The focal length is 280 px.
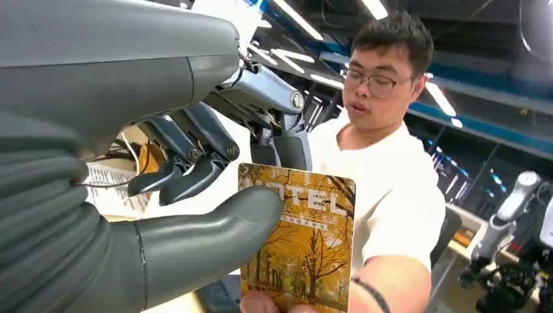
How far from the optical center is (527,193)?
56.88 inches

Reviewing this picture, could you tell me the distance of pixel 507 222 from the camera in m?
1.510

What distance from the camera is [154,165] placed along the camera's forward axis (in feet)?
2.042

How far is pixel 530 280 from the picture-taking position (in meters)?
1.391

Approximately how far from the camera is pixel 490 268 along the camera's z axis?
5.170 ft
